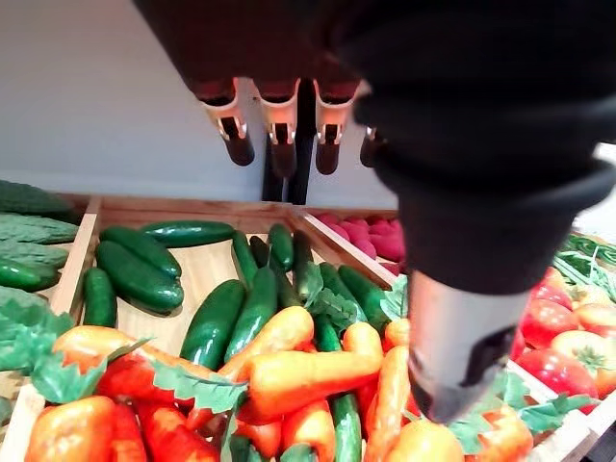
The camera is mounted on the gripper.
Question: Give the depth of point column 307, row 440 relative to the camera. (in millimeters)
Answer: 206 mm

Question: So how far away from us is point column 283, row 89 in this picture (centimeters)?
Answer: 12.9 cm

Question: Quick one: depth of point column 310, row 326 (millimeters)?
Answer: 296 mm

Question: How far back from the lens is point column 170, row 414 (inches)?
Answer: 7.9 in

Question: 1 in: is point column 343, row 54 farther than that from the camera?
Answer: Yep

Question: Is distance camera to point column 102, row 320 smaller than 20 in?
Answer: Yep

